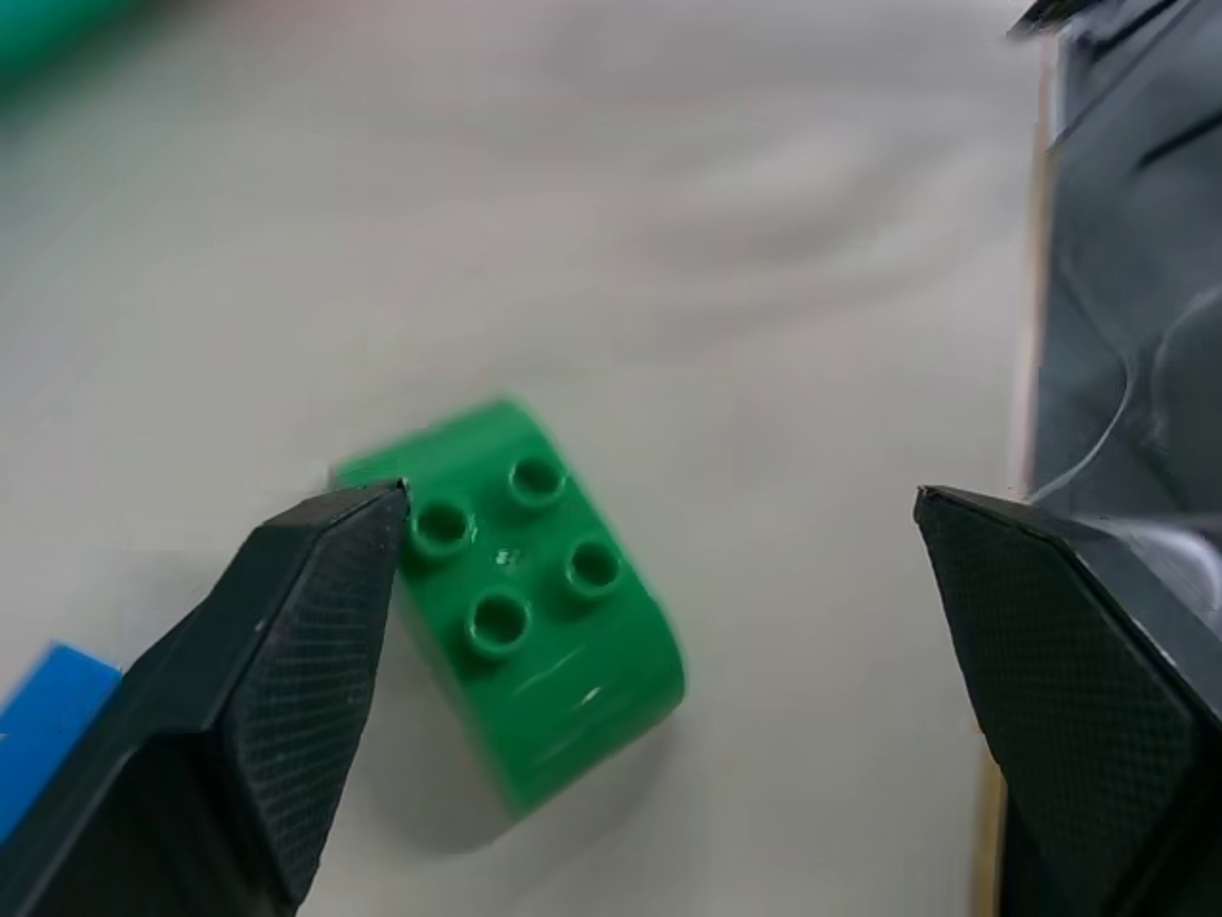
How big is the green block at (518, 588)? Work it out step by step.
Real size ≈ 5.9 cm
Opposite edges: (429, 428), (611, 754)
Size in the image = √((611 - 429)² + (754 - 428)²) = 373 px
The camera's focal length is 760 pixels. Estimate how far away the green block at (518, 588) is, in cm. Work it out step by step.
Distance = focal length × real size / size in the image = 760 × 5.9 / 373 = 12.0 cm
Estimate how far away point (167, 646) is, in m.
0.06
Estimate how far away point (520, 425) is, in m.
0.13
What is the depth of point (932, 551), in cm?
9.8
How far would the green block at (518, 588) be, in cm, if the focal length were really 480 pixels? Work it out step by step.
Distance = focal length × real size / size in the image = 480 × 5.9 / 373 = 7.6 cm
